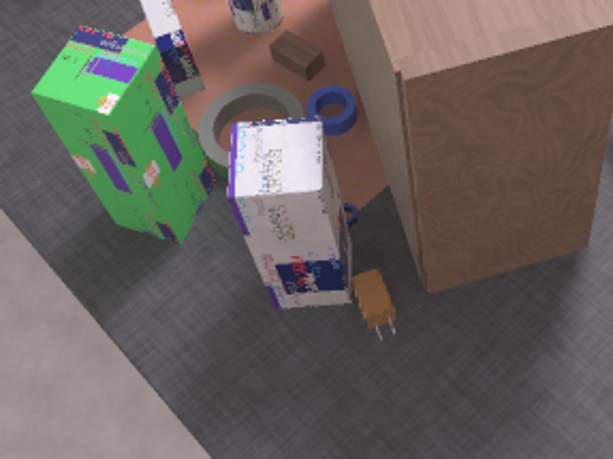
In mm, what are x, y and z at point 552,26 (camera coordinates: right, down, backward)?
(157, -130, -600)

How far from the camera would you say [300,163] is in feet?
2.364

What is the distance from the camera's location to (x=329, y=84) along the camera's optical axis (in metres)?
0.997

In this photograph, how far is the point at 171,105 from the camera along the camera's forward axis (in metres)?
0.835

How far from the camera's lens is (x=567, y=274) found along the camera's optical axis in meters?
0.849

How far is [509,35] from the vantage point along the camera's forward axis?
602mm

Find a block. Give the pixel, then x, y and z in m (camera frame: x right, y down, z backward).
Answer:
(297, 56), at (-0.008, -0.178, -0.991)

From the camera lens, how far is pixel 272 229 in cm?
75.5

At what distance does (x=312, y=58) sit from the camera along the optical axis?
98.7 cm

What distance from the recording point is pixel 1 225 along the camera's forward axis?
1.888 metres

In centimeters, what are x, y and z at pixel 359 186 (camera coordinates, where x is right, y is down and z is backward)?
(5.2, -4.2, -92.9)

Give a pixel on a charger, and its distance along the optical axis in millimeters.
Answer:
(374, 299), 840 millimeters
